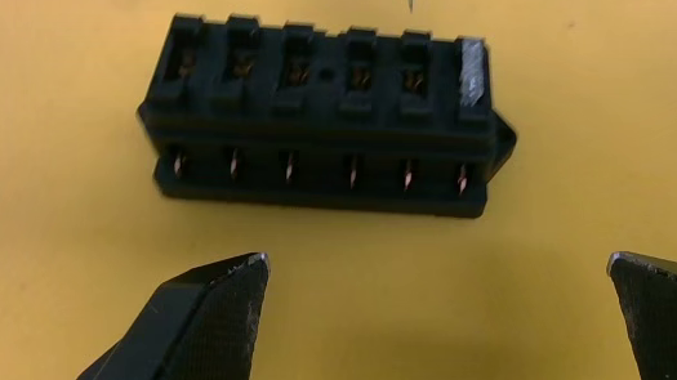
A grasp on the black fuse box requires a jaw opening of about 1.9 inches.
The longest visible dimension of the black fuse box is 4.0 inches.
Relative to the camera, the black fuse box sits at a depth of 5.0 inches.
